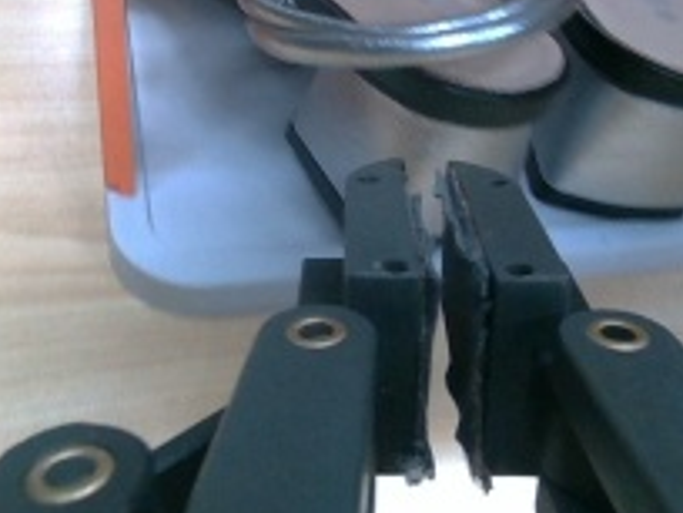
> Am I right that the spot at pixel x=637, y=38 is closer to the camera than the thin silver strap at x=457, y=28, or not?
no
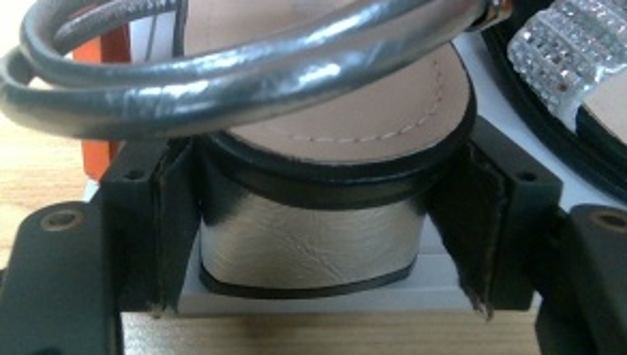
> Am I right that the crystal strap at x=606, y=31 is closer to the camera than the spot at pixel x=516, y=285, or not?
no
